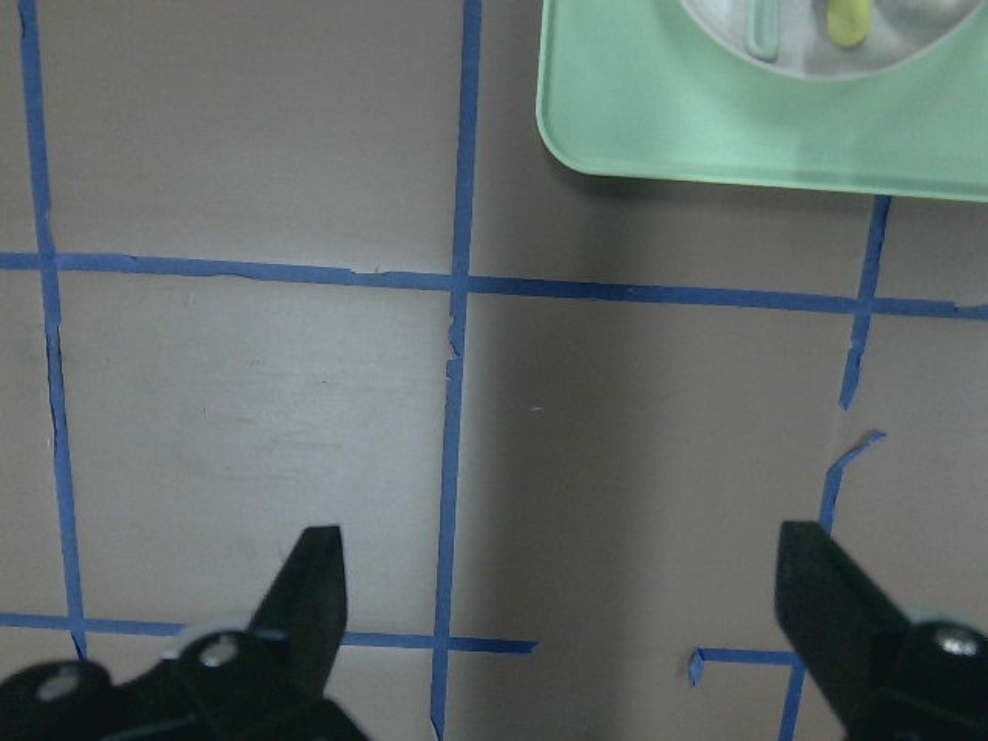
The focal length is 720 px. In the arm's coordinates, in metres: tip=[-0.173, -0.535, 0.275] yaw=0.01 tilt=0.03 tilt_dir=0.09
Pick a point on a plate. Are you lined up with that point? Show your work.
Plate: pixel (906, 27)
Spot straight below the gripper: (524, 339)
Offset right in the picture ≈ 0.205 m
Offset up in the picture ≈ 0.165 m
Picture right, in the arm's axes = (cos(yaw), sin(yaw)) = (cos(0.01), sin(0.01)) = (1.000, 0.010)
Picture up, in the arm's axes = (-sin(yaw), cos(yaw)) = (-0.010, 1.000)
Move = offset right × picture right + offset up × picture up = 0.205 × (1.000, 0.010) + 0.165 × (-0.010, 1.000) = (0.203, 0.167) m
Target = tip + move = (-0.173, -0.535) + (0.203, 0.167) = (0.030, -0.368) m
Length of the move = √(0.203² + 0.167²) = 0.263 m
Lined up (within 0.02 m)? 0.263 ≥ 0.02, so no
